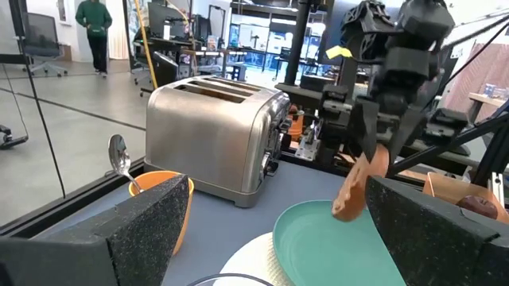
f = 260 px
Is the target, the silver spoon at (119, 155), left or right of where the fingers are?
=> left
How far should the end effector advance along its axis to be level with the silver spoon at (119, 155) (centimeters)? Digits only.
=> 19.4
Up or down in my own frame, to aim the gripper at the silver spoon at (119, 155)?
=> down
